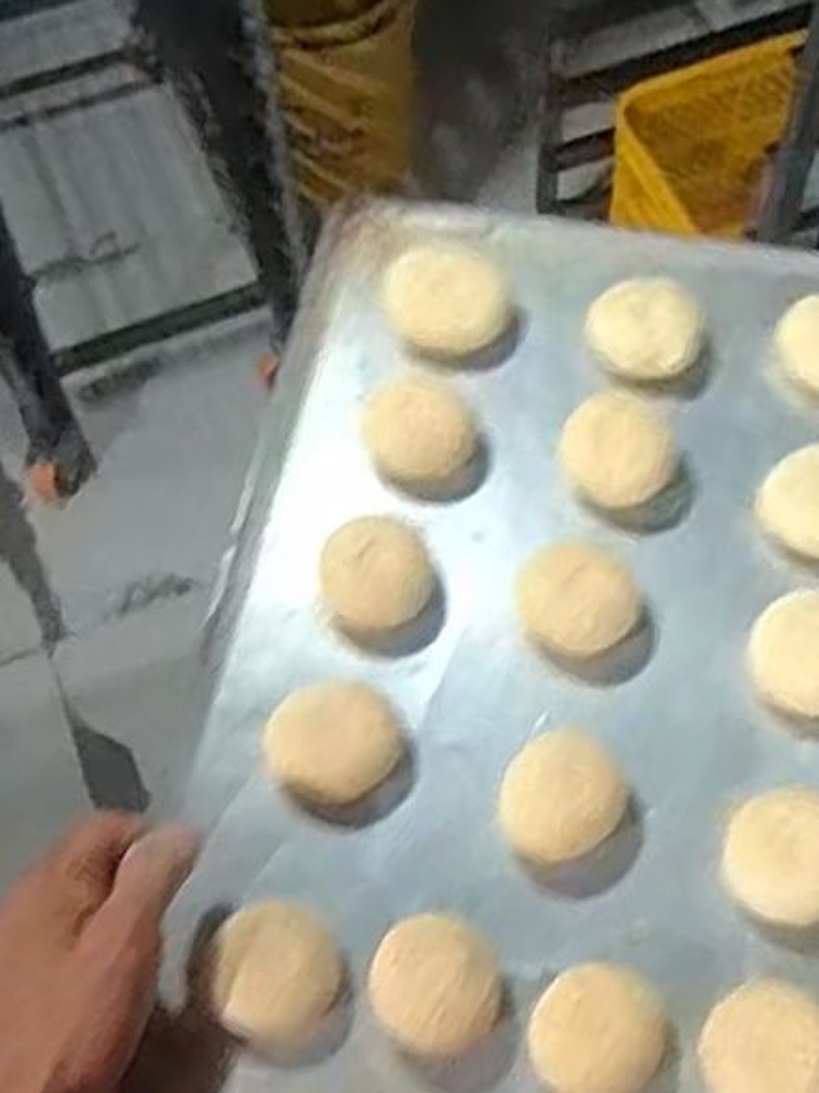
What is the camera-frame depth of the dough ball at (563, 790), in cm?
48.3
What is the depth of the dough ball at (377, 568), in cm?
52.7
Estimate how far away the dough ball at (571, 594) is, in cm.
51.7
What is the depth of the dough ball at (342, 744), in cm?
49.9
